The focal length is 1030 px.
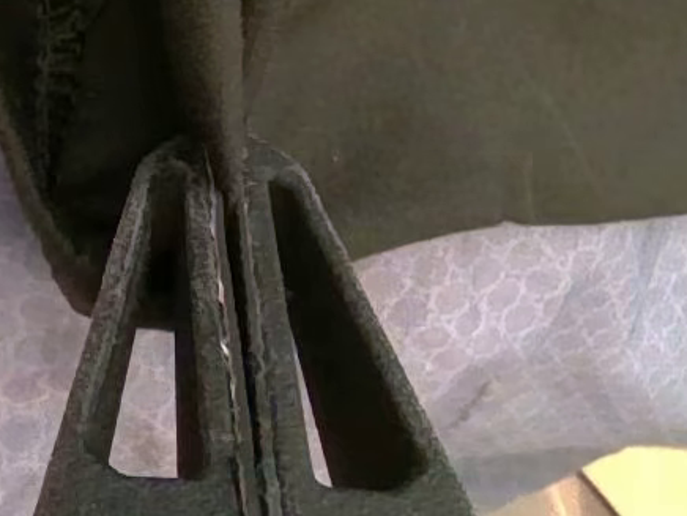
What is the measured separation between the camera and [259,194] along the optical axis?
0.365ft

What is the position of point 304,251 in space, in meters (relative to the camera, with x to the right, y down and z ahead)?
(-0.004, -0.001, 0.111)

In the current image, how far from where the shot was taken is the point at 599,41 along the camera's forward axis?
0.591 ft

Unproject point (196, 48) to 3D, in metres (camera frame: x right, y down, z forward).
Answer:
(-0.017, -0.024, 0.116)

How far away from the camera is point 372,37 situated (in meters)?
0.16

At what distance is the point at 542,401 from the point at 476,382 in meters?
0.03

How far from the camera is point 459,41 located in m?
0.17

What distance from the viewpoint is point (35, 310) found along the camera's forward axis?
154 millimetres

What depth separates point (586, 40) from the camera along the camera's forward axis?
0.587 feet

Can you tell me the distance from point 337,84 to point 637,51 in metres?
0.06

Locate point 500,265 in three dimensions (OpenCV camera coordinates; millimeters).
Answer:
(26, 1, 191)

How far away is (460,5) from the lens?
166 millimetres

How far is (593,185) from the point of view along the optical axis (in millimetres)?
184

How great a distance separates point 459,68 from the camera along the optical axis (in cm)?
16.7
